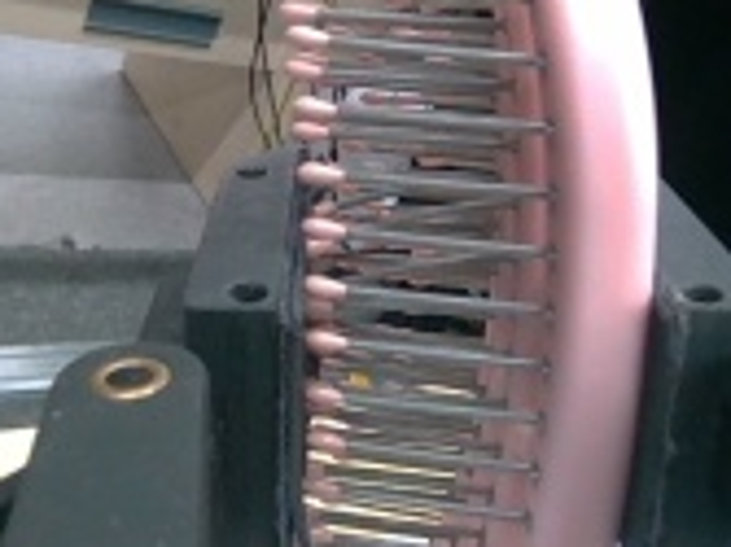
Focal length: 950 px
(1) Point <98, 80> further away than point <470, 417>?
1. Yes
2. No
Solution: 1. Yes
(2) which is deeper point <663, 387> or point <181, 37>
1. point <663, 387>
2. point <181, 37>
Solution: 2. point <181, 37>
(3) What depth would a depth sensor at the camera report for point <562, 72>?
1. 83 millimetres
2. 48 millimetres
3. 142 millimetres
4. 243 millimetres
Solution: 1. 83 millimetres
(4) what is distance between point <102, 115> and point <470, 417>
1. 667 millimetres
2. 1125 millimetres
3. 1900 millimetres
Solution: 3. 1900 millimetres
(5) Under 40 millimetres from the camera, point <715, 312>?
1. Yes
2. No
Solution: 2. No
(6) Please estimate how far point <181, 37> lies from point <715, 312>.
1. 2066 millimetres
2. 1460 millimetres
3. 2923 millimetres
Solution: 2. 1460 millimetres
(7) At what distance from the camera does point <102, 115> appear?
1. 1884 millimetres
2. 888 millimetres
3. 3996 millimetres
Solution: 1. 1884 millimetres
